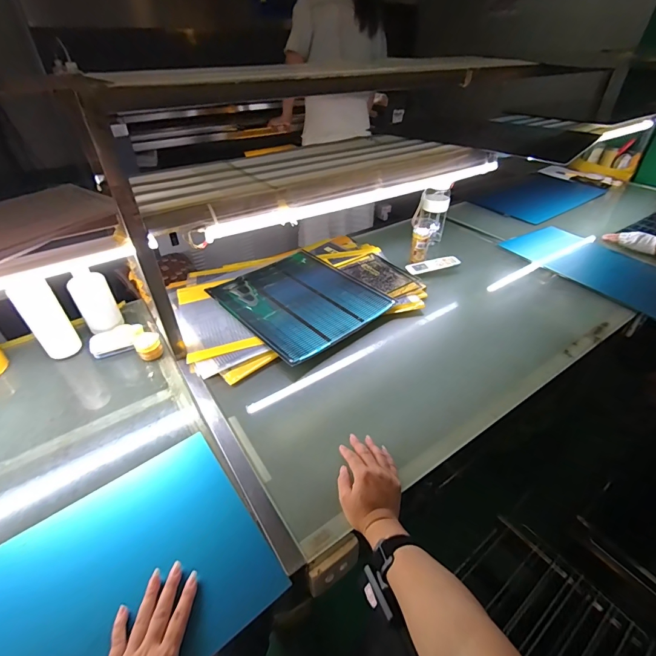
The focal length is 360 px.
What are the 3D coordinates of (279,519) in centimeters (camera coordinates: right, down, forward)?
(-7.2, 28.4, 53.9)

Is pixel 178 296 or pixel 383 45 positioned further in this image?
pixel 383 45

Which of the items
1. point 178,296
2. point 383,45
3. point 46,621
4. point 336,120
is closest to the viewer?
point 46,621

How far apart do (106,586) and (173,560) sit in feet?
0.28

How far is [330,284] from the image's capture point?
1.03 m

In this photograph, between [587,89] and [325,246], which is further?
[587,89]

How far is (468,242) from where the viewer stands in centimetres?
149.4

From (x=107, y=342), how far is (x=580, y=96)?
222.4 centimetres

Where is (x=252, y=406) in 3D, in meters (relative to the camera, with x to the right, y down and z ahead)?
(-0.212, 0.222, 1.022)

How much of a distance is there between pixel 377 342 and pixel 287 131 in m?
1.45

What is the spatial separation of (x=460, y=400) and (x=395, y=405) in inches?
5.28

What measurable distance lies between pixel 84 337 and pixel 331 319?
56.2 cm

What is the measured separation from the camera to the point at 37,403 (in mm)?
692

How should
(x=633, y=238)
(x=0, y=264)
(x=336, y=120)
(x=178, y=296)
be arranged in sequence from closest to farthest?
(x=0, y=264) → (x=178, y=296) → (x=633, y=238) → (x=336, y=120)

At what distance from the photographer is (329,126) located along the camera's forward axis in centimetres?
185.3

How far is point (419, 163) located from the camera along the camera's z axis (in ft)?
3.04

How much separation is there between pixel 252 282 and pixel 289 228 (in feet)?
3.60

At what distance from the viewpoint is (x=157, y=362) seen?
2.625 feet

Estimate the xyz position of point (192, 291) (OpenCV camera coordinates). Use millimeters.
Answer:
(-366, -97, 980)

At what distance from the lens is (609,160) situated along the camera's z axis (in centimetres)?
166.2

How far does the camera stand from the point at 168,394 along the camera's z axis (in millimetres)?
726

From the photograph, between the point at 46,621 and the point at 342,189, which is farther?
the point at 342,189

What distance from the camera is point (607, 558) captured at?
43.99 inches
